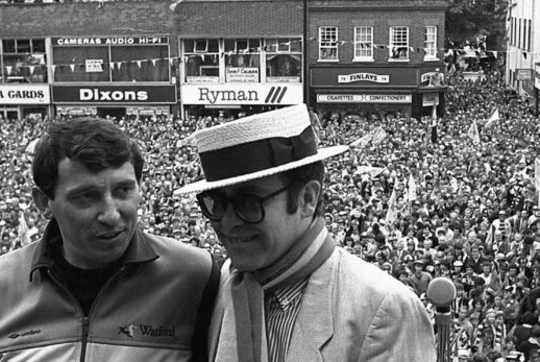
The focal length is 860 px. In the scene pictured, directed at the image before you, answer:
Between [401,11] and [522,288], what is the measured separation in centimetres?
2711

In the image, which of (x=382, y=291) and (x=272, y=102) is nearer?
(x=382, y=291)

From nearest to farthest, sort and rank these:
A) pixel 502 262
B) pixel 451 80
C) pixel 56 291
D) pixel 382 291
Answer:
pixel 382 291, pixel 56 291, pixel 502 262, pixel 451 80

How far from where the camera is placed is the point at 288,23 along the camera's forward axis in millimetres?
39519

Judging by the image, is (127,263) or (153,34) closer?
(127,263)

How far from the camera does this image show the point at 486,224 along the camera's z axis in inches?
657

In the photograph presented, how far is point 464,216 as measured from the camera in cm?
1799

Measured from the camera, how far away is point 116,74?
136 ft

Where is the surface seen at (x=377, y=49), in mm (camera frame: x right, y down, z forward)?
(4900, -5960, 38800)

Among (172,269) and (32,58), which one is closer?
(172,269)

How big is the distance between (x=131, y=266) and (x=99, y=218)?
0.19 meters

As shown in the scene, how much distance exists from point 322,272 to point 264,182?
31 cm

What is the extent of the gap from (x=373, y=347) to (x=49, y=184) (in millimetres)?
1243

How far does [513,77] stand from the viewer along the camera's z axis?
49.5 m

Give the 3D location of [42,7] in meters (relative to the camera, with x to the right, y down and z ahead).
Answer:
(-11.00, -8.36, 41.91)

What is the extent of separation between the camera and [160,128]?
30867 mm

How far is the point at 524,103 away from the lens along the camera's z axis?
136 feet

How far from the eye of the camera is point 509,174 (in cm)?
2194

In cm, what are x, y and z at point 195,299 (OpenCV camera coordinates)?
(-25, 39, 283)

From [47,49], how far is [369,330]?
41971 mm

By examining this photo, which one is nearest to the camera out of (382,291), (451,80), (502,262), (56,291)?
(382,291)

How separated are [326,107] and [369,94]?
6.86ft

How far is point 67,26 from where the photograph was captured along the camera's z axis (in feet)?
138
